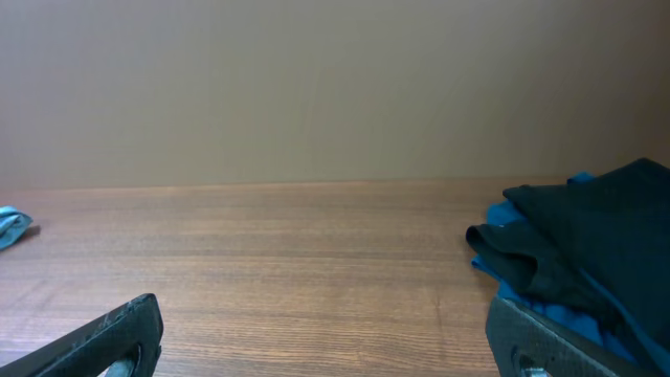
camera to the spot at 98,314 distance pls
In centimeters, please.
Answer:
36.6 centimeters.
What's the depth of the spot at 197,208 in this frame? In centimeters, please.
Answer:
57.8 centimeters.
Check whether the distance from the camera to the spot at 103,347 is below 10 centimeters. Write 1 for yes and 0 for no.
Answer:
1
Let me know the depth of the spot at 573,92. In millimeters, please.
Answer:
529 millimeters.
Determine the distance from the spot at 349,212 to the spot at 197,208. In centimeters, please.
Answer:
26.1 centimeters.
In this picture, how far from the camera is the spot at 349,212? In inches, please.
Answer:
20.9 inches.
